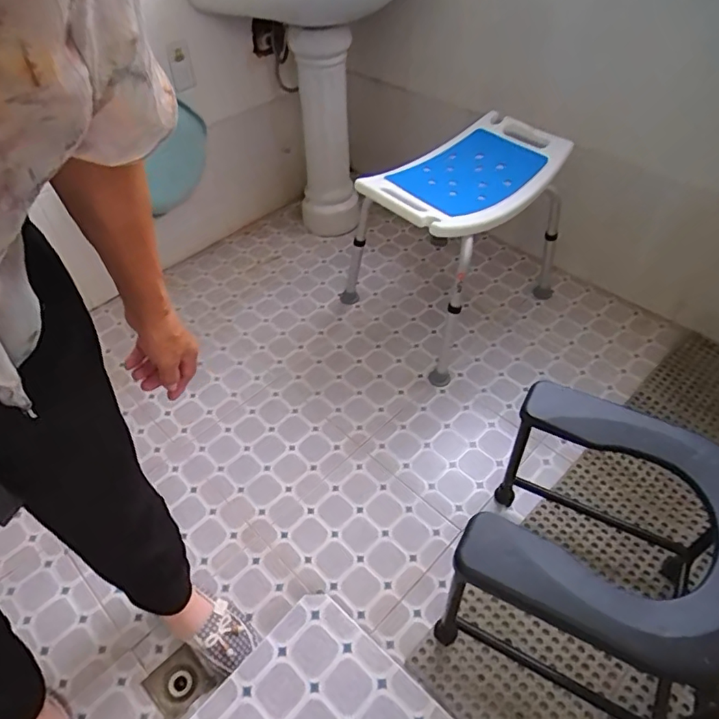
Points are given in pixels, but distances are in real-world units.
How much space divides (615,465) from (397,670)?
2.230 ft

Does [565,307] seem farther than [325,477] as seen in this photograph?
Yes

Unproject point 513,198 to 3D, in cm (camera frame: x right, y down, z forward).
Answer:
(35.7, -37.1, 123.0)

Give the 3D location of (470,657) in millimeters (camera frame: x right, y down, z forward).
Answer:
(199, 536, 958)

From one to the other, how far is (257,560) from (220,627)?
0.540ft

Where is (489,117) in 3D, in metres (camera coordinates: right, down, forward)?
(0.370, -0.686, 1.507)

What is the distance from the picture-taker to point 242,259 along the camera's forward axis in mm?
1775

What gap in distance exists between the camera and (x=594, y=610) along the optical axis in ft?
2.104

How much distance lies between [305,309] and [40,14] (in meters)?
1.397

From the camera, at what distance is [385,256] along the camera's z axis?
175.1 centimetres

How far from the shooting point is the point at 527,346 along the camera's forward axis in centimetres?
150.0

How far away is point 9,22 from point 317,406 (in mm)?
1186

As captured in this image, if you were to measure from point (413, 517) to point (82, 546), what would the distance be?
0.648m

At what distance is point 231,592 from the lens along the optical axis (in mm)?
1050

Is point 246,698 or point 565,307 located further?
point 565,307

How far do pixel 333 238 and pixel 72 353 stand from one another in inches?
50.64

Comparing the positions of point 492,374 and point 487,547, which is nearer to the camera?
point 487,547

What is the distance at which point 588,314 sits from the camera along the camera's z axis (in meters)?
1.614

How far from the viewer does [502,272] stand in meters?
1.709

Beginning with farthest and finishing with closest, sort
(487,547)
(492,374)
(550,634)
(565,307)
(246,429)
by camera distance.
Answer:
(565,307) → (492,374) → (246,429) → (550,634) → (487,547)

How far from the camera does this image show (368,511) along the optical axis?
3.809ft

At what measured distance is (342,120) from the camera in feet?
5.652

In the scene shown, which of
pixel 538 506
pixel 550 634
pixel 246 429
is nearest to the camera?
pixel 550 634
